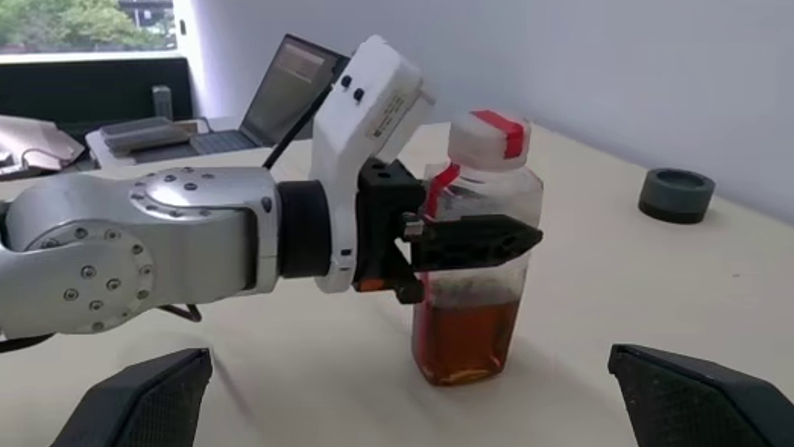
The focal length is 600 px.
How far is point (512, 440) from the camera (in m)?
0.333
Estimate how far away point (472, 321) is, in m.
0.353
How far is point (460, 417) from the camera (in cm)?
34.8
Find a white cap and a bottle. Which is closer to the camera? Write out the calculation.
White cap: at (486, 142), depth ≈ 30.6 cm
Bottle: at (466, 317), depth ≈ 35.0 cm
Comparison: 30.6 < 35.0
Closer to the camera: white cap
